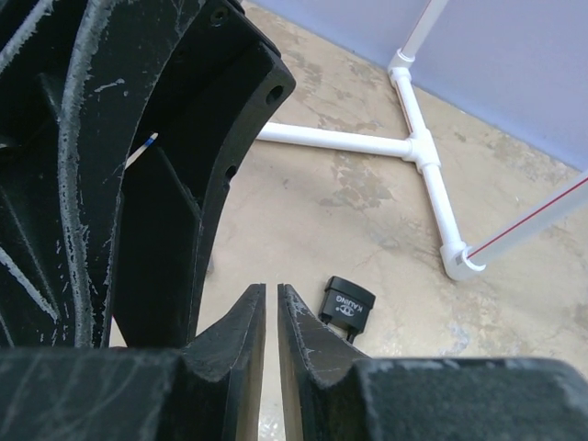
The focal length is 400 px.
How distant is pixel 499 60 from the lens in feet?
2.217

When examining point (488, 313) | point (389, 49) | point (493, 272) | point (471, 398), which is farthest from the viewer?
point (389, 49)

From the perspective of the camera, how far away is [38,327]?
0.102 meters

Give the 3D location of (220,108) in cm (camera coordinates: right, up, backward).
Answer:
(-2.4, 3.6, -12.7)

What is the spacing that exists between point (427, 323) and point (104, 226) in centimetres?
47.1

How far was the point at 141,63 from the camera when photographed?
0.281 ft

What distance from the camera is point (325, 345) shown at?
86mm

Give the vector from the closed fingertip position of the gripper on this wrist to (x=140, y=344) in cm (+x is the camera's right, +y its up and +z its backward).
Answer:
(-4.4, -1.5, 1.1)

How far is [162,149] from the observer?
0.433 ft

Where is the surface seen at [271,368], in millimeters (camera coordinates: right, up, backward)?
(-24, -156, -416)

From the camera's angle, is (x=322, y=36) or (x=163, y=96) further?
(x=322, y=36)

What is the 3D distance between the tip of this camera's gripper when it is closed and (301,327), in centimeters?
5.2

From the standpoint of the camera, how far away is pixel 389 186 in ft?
1.939

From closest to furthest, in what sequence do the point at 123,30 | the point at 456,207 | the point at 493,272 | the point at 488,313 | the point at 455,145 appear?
the point at 123,30 → the point at 488,313 → the point at 493,272 → the point at 456,207 → the point at 455,145

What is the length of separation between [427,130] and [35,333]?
621mm

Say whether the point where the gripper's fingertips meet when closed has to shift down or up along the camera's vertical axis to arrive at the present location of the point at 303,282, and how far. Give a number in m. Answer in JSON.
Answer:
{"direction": "down", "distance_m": 0.046}

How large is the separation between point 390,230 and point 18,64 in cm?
50.7

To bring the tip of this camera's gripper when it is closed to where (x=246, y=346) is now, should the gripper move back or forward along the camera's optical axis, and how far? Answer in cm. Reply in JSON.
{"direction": "back", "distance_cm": 6.2}

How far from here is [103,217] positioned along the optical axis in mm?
93

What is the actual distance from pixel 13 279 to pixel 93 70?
0.211 ft

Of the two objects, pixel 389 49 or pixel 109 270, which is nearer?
pixel 109 270

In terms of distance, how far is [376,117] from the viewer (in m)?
0.660

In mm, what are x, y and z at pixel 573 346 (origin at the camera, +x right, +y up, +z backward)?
(372, -168, -543)

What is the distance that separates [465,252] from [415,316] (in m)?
0.101

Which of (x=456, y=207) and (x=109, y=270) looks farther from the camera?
(x=456, y=207)

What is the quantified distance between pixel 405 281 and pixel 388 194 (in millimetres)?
133

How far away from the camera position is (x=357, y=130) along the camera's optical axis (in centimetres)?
63.1
